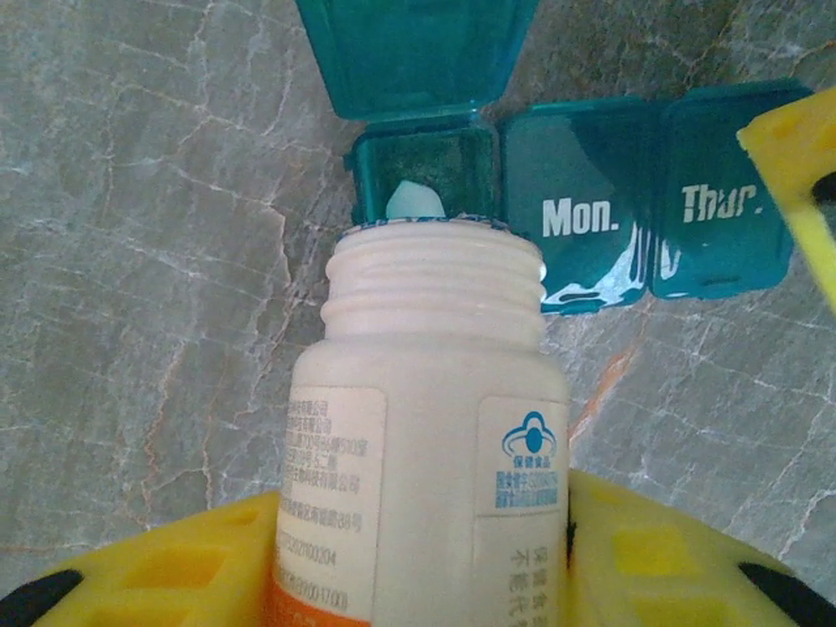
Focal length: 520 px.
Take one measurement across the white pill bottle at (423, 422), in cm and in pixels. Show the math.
Actual span ≈ 3.8 cm
Edge pixels: (289, 422), (566, 422)
Span in the image = 566 - 289 = 277 px
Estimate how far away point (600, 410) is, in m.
0.141
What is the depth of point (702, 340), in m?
0.134
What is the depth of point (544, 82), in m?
0.110
